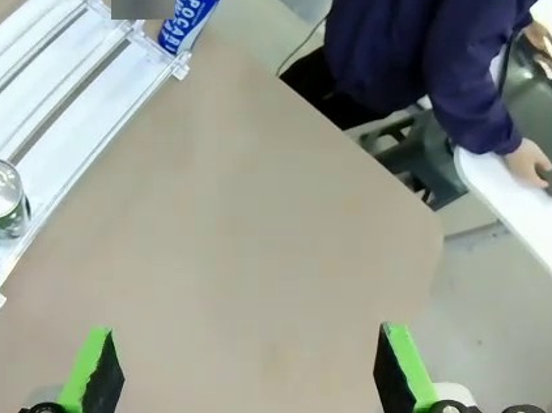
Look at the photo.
Operator: The tray at [540, 115] and the rack at [62, 58]: distance, in centimetres?
Robot: 103.4
Operator: Based on this photo, what's the distance between pixel [366, 198] and pixel [484, 276], in centimetres?
Robot: 164.1
Operator: How do the rack at [62, 58] and the tray at [540, 115] compare, which is closer to the camera?
Robot: rack
Operator: Can you see whether pixel [410, 166] or pixel [471, 388] is farther from the camera?
Robot: pixel [471, 388]
Operator: What's the distance from my viewpoint to pixel [38, 97], in centimetres?
Robot: 50.1
Operator: is pixel [425, 307] nearer to camera compared to pixel [1, 55]
Reply YES or NO.
Robot: NO.
Operator: Pixel [484, 276] — depth, in centimetres?
Robot: 205.2
